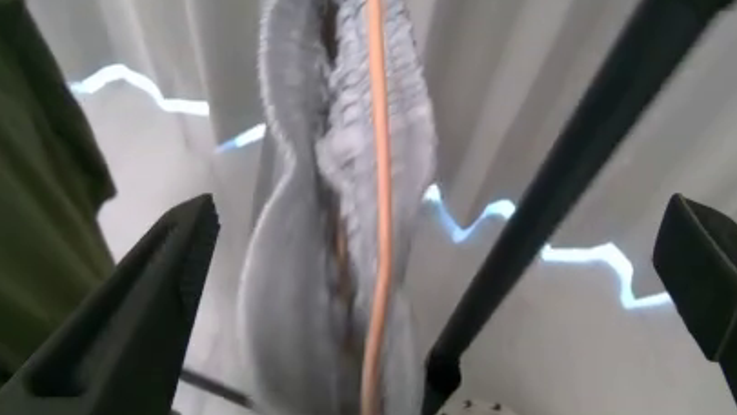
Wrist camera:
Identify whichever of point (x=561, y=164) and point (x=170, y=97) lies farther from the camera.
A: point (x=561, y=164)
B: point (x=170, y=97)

B: point (x=170, y=97)

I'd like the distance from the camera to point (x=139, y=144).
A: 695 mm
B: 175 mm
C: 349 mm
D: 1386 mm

D: 1386 mm

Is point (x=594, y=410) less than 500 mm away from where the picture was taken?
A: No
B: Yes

A: No

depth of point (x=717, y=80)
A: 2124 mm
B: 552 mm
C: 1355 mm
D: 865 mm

D: 865 mm

